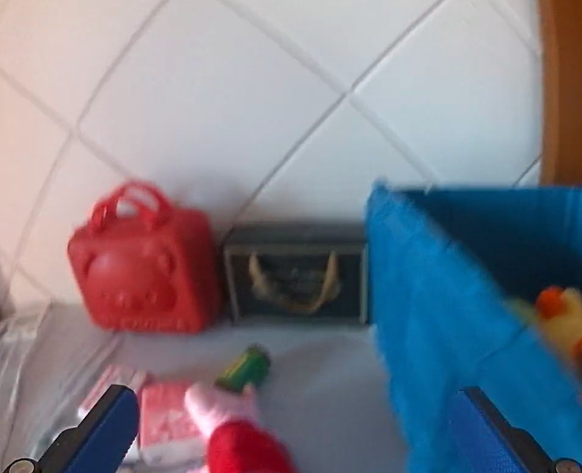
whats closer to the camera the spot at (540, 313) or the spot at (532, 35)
the spot at (540, 313)
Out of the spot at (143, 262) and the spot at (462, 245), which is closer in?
the spot at (462, 245)
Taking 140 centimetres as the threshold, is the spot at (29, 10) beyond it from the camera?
no
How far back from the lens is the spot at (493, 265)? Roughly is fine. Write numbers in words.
fifty-three centimetres
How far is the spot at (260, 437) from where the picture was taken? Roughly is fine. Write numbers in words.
thirty-seven centimetres
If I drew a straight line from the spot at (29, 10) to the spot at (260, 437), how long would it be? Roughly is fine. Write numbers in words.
ninety-nine centimetres
